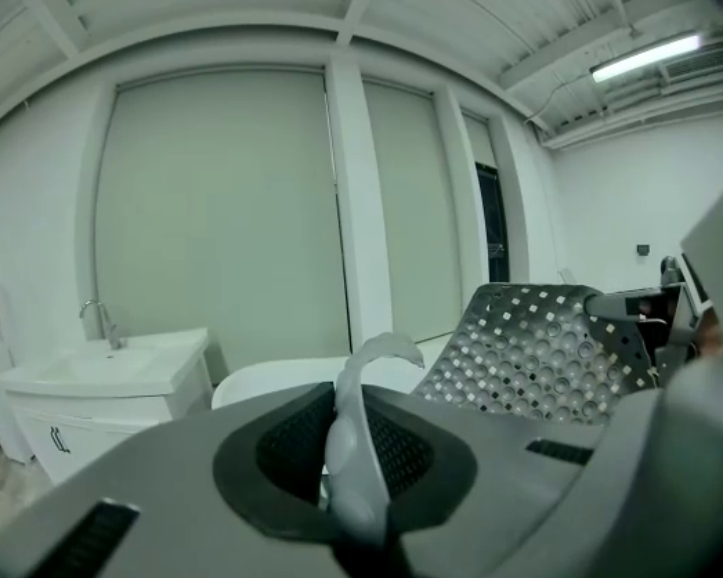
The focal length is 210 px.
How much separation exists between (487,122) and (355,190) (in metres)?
2.187

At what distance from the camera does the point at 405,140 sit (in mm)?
1403

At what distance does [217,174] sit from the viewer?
3.024ft

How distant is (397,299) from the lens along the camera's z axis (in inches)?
57.05

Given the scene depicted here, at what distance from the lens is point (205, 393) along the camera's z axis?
79.6cm

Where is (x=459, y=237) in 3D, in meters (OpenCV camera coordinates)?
(0.830, -0.429, 1.673)

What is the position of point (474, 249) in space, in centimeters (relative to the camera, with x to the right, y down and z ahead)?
(91.7, -31.0, 159.1)

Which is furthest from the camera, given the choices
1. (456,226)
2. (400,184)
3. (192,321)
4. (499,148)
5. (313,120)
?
(499,148)

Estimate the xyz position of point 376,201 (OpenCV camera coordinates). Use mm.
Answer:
(97, -525, 1197)

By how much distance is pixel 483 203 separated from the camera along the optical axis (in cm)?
192.4

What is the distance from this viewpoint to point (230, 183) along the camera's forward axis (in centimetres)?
95.9

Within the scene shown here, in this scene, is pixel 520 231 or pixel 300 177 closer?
pixel 300 177

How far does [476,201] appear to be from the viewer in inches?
59.49

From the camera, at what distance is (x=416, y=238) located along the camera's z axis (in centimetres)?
149.0

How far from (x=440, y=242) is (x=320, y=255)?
3.142 feet

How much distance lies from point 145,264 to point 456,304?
86.86 inches

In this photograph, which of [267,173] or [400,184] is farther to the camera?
[400,184]

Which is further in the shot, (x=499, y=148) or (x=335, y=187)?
(x=499, y=148)

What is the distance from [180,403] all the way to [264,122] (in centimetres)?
152.2

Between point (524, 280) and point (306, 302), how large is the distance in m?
2.268

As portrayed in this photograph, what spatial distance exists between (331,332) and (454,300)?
3.488 ft

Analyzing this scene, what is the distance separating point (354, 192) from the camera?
1.138 meters

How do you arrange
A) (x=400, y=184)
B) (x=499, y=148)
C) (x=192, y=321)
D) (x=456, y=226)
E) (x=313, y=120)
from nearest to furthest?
(x=192, y=321)
(x=313, y=120)
(x=400, y=184)
(x=456, y=226)
(x=499, y=148)
